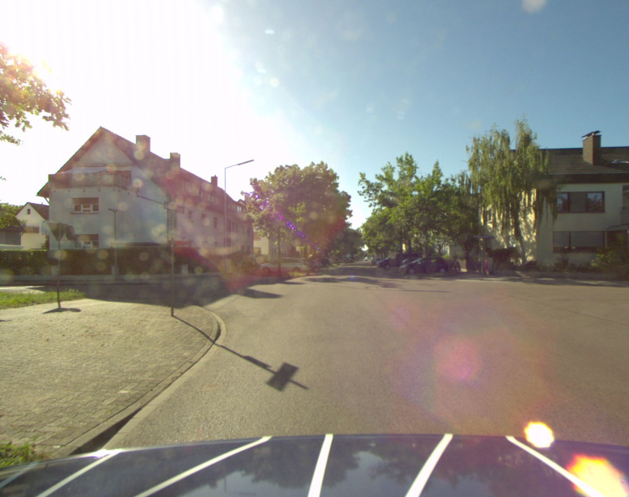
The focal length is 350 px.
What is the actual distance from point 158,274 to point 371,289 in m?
15.0

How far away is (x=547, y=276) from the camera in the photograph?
20171 millimetres

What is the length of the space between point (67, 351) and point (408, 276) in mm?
24361

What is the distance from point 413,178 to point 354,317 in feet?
83.7

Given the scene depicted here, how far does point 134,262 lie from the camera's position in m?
23.6

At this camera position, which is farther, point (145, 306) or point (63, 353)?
point (145, 306)

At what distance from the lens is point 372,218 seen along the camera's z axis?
66148 mm

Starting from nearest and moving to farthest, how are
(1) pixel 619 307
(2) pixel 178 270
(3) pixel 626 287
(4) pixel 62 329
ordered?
(4) pixel 62 329
(1) pixel 619 307
(3) pixel 626 287
(2) pixel 178 270

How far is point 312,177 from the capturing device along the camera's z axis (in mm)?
39529

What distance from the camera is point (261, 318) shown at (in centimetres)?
954

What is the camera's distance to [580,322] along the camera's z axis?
8.43m

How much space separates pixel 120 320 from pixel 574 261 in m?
27.2

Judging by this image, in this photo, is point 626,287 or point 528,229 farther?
point 528,229

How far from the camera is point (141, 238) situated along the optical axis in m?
29.5

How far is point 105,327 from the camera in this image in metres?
8.24

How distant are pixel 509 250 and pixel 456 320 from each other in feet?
76.6

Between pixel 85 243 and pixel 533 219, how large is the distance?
35.0 m

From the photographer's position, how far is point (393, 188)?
32.3 m

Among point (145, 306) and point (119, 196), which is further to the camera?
point (119, 196)

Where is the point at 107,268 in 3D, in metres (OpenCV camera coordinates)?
(-13.42, 1.32, 23.71)

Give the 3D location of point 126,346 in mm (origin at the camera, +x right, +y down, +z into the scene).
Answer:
(-3415, 1794, 6585)

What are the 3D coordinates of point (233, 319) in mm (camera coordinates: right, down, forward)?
(-2127, 1910, 9502)

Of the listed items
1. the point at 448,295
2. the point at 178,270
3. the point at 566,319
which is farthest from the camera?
the point at 178,270
